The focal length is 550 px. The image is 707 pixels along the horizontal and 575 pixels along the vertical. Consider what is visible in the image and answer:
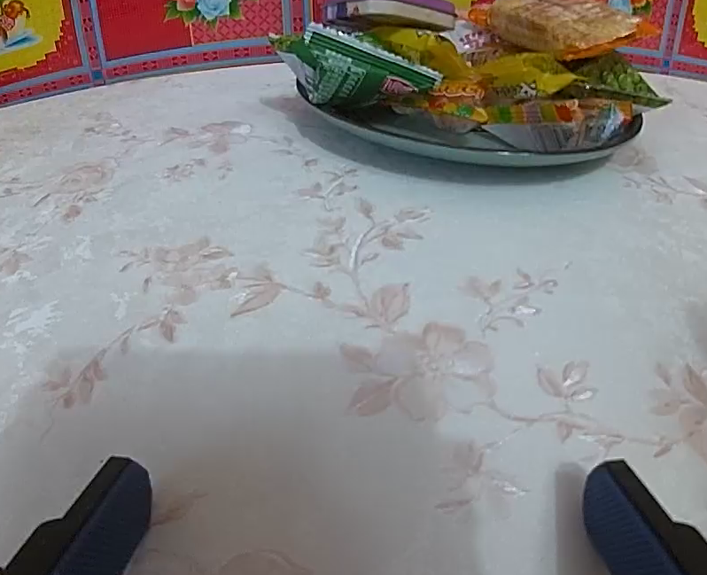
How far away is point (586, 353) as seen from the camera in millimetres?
143

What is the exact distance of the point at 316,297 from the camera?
16.2 centimetres

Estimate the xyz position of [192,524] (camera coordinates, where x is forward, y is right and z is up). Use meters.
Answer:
(0.107, -0.036, -0.052)

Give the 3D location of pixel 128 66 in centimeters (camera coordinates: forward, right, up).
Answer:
(33.9, -15.9, 15.8)

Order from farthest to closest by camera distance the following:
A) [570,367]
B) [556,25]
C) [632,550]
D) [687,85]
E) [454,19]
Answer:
[687,85]
[454,19]
[556,25]
[570,367]
[632,550]

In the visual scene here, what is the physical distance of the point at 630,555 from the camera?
8.1 cm

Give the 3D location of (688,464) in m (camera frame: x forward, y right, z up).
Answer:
(0.113, 0.085, -0.044)

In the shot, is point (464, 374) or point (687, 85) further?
point (687, 85)

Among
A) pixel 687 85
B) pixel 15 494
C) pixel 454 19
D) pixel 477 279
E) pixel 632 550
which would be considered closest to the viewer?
pixel 632 550

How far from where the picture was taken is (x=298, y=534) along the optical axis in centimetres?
10.6

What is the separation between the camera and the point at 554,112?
20.2cm

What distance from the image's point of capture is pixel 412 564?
101 mm

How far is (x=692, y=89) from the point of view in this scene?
32.6 centimetres

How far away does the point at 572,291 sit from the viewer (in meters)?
0.16

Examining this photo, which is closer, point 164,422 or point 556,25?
point 164,422

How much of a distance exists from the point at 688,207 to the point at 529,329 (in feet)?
0.39

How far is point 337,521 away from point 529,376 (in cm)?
6.4

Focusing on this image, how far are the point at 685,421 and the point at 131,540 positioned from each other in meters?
0.14

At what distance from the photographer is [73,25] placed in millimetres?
311

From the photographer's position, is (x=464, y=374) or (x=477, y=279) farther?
(x=477, y=279)

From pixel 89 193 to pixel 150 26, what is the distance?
0.18m

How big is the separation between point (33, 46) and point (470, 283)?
1.154ft

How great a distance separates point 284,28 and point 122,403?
291 millimetres
